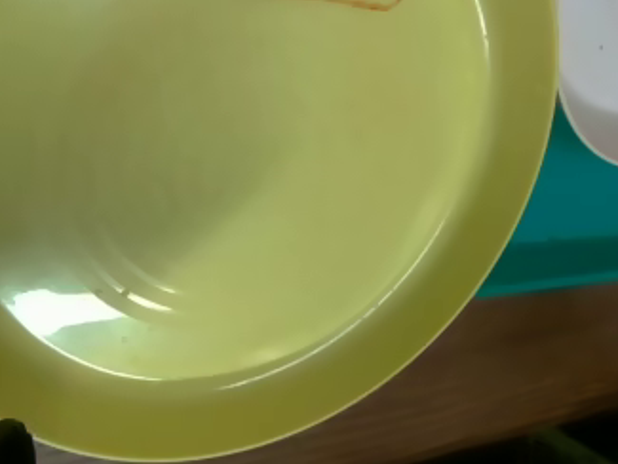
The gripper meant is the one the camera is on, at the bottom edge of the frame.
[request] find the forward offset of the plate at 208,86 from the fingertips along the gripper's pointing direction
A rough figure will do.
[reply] 9 centimeters
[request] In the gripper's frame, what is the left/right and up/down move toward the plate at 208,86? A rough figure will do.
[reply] 2 centimeters left; 4 centimeters up
